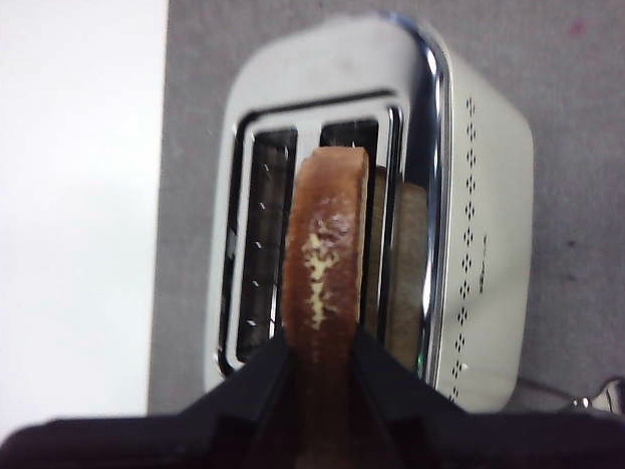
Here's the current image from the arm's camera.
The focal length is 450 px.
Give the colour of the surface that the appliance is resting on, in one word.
Grey
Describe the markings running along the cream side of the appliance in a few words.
clusters of small dark dots
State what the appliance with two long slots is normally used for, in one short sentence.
It is used for toasting bread.
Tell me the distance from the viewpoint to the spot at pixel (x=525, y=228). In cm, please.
Roughly 30.9 centimeters
